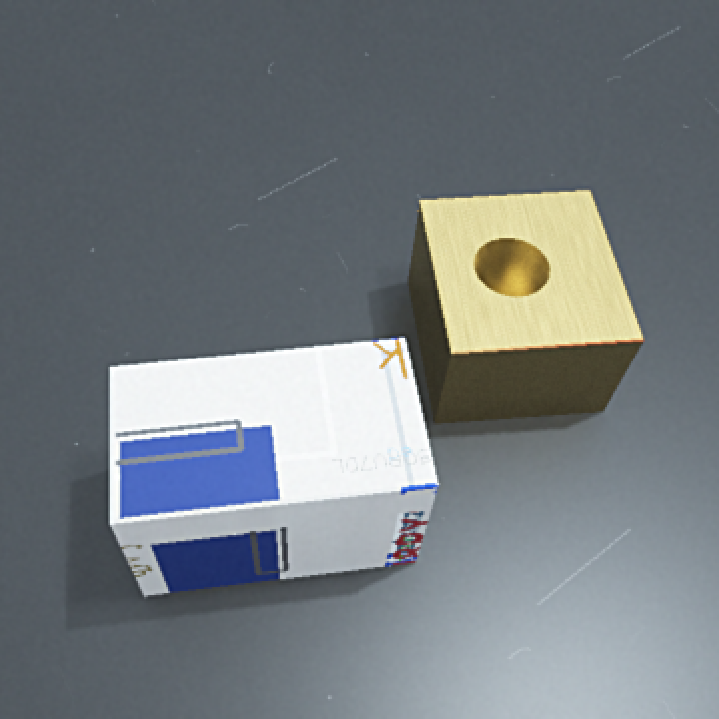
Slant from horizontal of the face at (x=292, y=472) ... 0°
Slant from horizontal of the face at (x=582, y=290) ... 0°
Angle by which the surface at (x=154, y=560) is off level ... 90°
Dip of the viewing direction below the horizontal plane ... 56°
